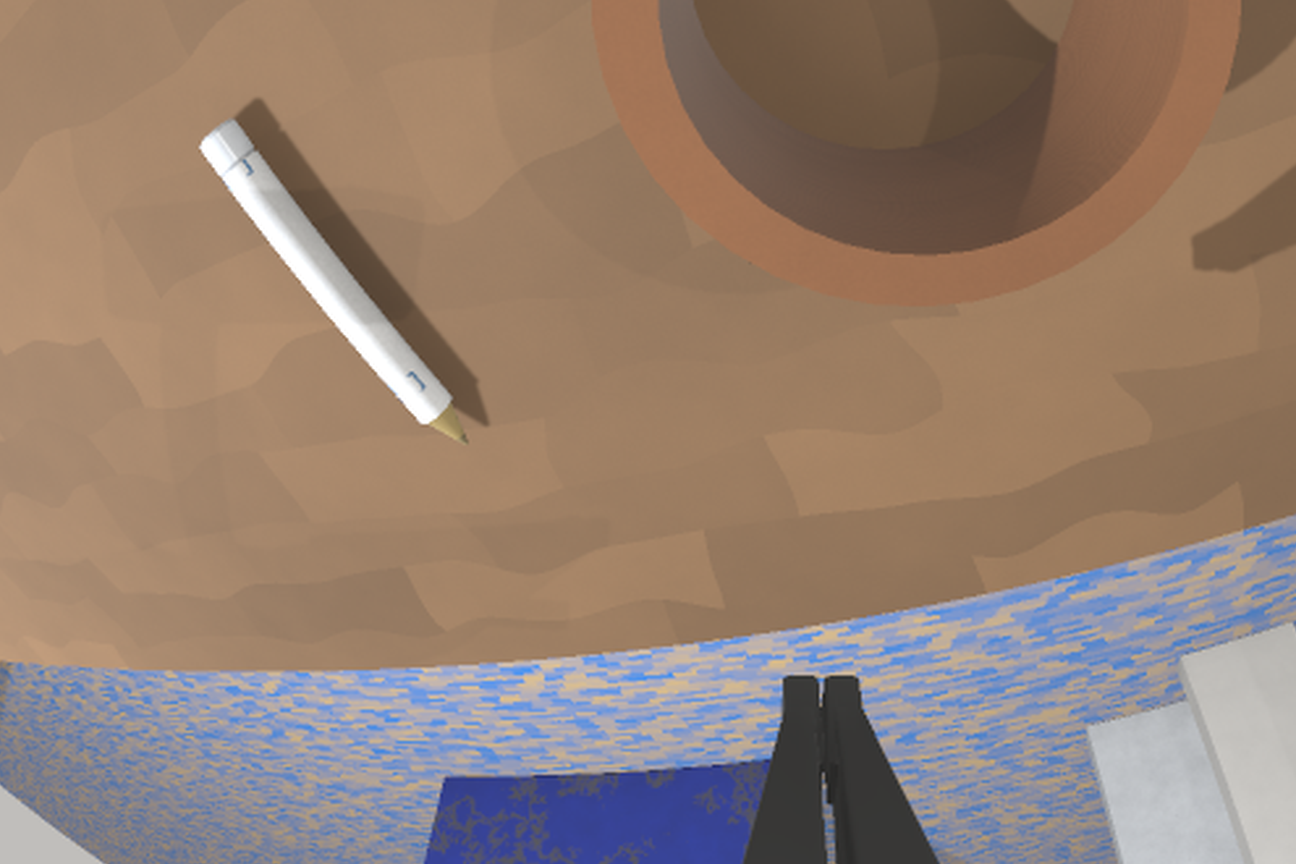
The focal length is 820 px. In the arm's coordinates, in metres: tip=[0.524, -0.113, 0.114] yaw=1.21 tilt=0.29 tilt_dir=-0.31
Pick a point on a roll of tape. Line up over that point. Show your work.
Roll of tape: at (1027, 155)
Going straight down, the gripper lands at: (800, 373)
Gap right in the picture ≈ 0.038 m
Gap up in the picture ≈ 0.066 m
Picture right, in the arm's axes = (cos(yaw), sin(yaw)) = (cos(1.21), sin(1.21)) = (0.353, 0.936)
Picture up, in the arm's axes = (-sin(yaw), cos(yaw)) = (-0.936, 0.353)
Move = gap right · picture right + gap up · picture up = 0.038 · (0.353, 0.936) + 0.066 · (-0.936, 0.353) = (-0.048, 0.059) m
New position = tip + move = (0.524, -0.113) + (-0.048, 0.059) = (0.476, -0.054) m
Length of the move = √((-0.048)² + 0.059²) = 0.076 m
Lined up before moving (within 0.02 m)? 0.076 ≥ 0.02, so no
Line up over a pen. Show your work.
Pen: at (328, 278)
Going straight down, the gripper lands at: (800, 373)
Gap right in the picture ≈ -0.108 m
Gap up in the picture ≈ 0.031 m
Picture right, in the arm's axes = (cos(yaw), sin(yaw)) = (cos(1.21), sin(1.21)) = (0.353, 0.936)
Picture up, in the arm's axes = (-sin(yaw), cos(yaw)) = (-0.936, 0.353)
Move = gap right · picture right + gap up · picture up = -0.108 · (0.353, 0.936) + 0.031 · (-0.936, 0.353) = (-0.067, -0.090) m
New position = tip + move = (0.524, -0.113) + (-0.067, -0.090) = (0.457, -0.203) m
Length of the move = √((-0.067)² + (-0.090)²) = 0.112 m
Lined up before moving (within 0.02 m)? 0.112 ≥ 0.02, so no
